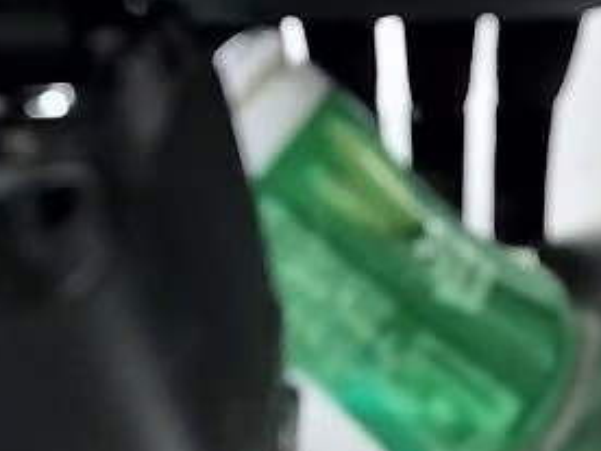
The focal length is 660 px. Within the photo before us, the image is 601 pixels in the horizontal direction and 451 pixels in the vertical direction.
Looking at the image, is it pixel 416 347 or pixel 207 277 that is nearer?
pixel 207 277

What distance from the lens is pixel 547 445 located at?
0.096m

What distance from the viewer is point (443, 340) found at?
103 millimetres

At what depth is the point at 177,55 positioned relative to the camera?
68 mm

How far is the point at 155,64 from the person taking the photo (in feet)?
0.216

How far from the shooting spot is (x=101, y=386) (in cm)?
7.1

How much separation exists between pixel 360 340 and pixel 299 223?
0.98 inches

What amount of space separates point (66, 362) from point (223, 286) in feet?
0.057

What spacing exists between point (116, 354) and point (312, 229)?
0.058m

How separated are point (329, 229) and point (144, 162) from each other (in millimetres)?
60

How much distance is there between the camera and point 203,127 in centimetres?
7.4

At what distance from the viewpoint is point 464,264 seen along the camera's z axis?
0.128 m

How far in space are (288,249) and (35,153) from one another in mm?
68

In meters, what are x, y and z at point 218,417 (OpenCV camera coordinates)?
(-0.009, 0.021, 0.082)

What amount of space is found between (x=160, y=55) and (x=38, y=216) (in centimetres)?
1.8

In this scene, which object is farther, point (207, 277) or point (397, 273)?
point (397, 273)

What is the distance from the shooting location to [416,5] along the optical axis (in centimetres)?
7.3

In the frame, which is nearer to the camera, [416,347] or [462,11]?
[462,11]

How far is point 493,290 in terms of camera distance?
129 millimetres

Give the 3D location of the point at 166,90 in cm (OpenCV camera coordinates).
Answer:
(-1.3, -1.3, 6.7)

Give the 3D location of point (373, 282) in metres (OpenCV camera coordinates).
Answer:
(0.014, 0.011, 0.125)
